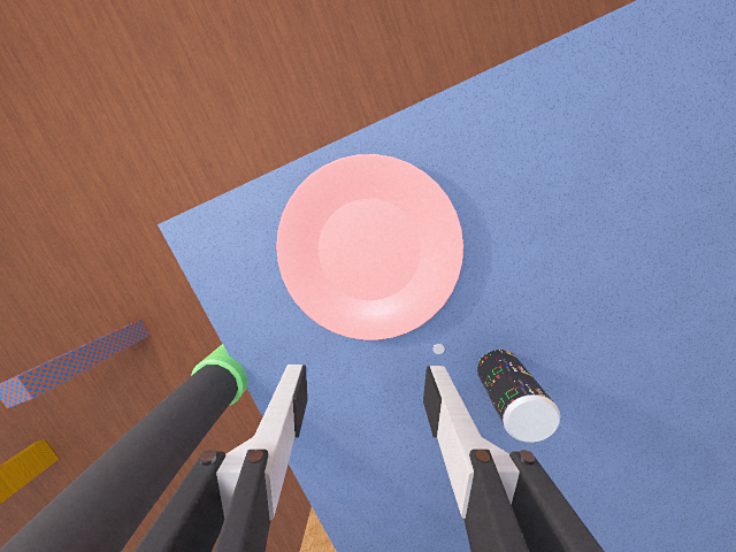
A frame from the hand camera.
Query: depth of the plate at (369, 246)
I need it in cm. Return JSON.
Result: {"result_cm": 43.6}
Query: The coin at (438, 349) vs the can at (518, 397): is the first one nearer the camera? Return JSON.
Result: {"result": false}
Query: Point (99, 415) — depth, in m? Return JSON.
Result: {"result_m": 1.719}
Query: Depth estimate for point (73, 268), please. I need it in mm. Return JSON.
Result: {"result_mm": 1508}
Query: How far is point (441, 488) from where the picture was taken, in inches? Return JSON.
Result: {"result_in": 21.0}
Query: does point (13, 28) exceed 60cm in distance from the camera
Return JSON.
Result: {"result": true}
